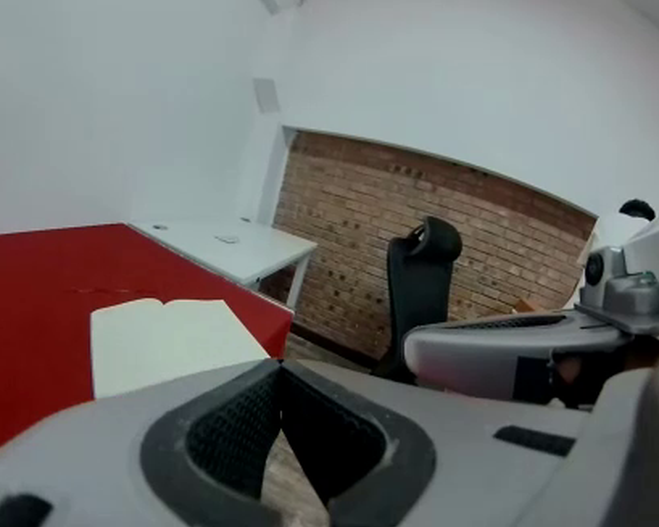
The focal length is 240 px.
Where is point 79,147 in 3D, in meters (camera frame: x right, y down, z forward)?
(-0.783, -0.369, 0.472)

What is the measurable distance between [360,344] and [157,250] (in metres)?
1.484

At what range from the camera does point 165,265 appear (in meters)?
0.589

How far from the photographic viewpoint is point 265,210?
1.580 meters

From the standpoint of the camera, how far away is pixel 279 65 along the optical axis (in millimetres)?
1146

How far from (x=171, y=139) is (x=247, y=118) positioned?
581 millimetres

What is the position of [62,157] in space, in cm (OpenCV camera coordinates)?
(-80.9, -32.3, 42.8)

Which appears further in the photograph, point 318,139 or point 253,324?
point 318,139

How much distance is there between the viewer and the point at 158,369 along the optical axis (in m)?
0.287

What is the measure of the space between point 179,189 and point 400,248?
1.014 m

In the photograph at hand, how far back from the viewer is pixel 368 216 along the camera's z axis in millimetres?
1566

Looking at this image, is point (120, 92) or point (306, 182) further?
point (306, 182)

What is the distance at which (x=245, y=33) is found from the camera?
3.087 feet

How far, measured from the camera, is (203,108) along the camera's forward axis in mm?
921

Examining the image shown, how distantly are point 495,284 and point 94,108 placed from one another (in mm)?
2152

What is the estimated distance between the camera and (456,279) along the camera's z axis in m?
1.521

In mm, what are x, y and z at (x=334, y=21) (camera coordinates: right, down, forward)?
(115, -1572, 1189)

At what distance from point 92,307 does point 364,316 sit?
1.566 metres

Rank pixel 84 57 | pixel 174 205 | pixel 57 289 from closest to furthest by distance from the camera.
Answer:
pixel 57 289 → pixel 84 57 → pixel 174 205

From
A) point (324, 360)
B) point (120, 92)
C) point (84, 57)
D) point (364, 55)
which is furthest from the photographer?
point (324, 360)

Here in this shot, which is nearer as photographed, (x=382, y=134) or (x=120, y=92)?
(x=120, y=92)

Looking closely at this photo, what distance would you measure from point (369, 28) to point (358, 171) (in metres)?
0.949

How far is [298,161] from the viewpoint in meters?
1.584
